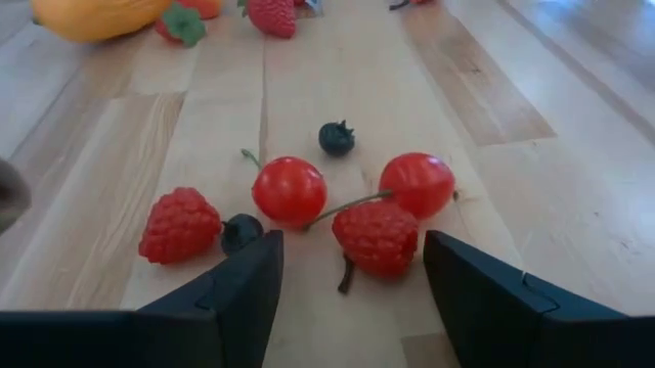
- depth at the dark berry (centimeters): 14
